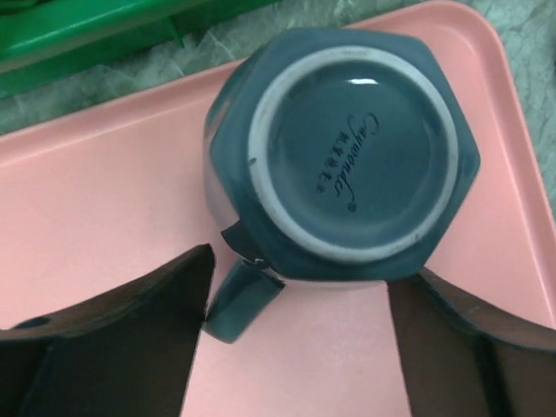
**Question:** Suppose the image is mirrored so that its left and right trade places. Is the tray at <102, 181> then on the left or right side?
**Answer:** right

**Question:** Assuming x increases rightward, does the tray at <102, 181> have a larger x-coordinate than the image's centre pixel?
**Answer:** no

